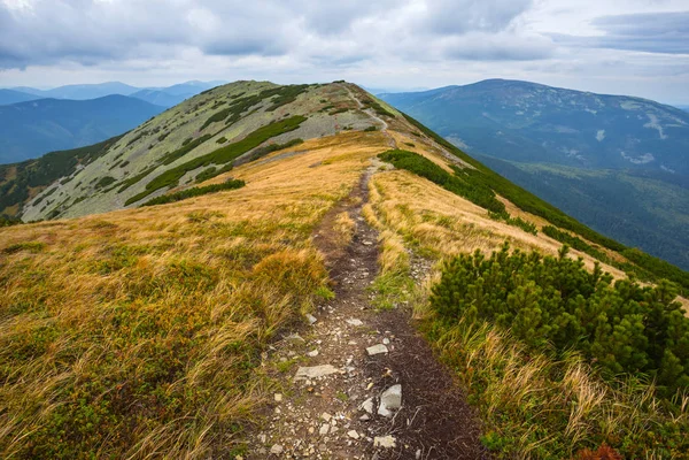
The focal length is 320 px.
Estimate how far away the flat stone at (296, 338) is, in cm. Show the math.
Edge pixels: (284, 338), (305, 339)
Physical size ~ 36.7 cm
Size in the image = sqrt((305 - 284)**2 + (339 - 338)**2) = 21 px
Depth = focal length * physical size / size in the image = 320 * 36.7 / 21 = 559.2 cm
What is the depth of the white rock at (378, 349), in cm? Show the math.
Edge pixels: (366, 351), (387, 347)
Physical size ~ 36.0 cm
Size in the image = sqrt((387 - 366)**2 + (351 - 347)**2) = 21 px
Depth = focal length * physical size / size in the image = 320 * 36.0 / 21 = 548.6 cm
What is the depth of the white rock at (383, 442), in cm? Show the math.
Edge pixels: (373, 441), (396, 441)
Physical size ~ 26.7 cm
Size in the image = 396 - 373 = 23 px
Depth = focal length * physical size / size in the image = 320 * 26.7 / 23 = 371.5 cm
